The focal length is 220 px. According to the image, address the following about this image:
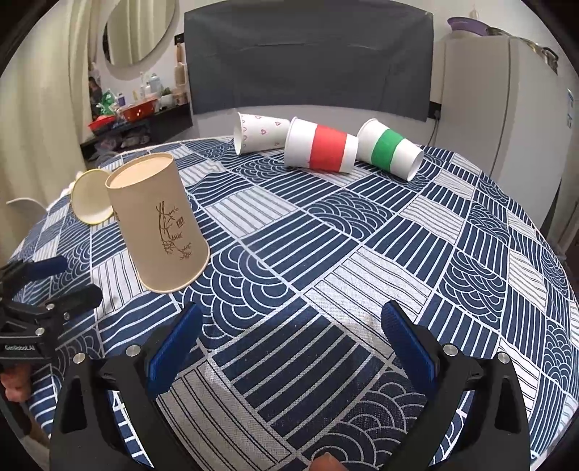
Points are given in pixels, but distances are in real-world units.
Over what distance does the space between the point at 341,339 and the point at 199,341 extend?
0.290ft

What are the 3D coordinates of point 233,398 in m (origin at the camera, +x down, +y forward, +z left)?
(0.085, 0.096, 0.030)

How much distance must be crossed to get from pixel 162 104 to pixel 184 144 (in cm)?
71.4

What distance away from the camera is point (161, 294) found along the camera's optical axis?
0.148m

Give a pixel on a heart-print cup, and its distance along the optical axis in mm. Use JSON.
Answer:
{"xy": [261, 136], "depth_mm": 329}

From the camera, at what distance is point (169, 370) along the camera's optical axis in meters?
0.068

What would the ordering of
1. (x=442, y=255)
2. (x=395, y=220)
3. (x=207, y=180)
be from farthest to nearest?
(x=207, y=180), (x=395, y=220), (x=442, y=255)

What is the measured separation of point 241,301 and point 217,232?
84 mm

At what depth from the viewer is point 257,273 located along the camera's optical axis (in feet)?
0.543

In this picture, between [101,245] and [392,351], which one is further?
[101,245]

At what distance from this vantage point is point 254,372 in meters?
0.109

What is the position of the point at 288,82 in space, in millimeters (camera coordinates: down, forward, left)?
(-703, 803, 0)

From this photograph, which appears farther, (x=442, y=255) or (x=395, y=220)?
(x=395, y=220)

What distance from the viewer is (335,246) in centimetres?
18.6

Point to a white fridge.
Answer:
(507,101)

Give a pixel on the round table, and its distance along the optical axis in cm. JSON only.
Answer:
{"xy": [362, 236], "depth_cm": 19.5}

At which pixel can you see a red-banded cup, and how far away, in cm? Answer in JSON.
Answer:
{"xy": [322, 149], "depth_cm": 26.1}

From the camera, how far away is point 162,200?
0.384ft

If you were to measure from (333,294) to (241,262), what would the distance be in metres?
0.076

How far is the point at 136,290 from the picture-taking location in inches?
5.85

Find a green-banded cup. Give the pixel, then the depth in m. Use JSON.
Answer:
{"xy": [391, 152], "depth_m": 0.265}

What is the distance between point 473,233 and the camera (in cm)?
19.6
